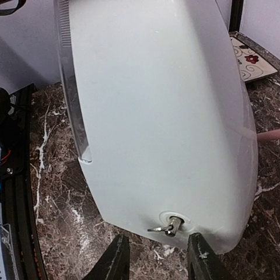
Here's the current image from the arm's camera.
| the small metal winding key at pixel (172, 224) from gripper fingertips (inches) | 0.5 |
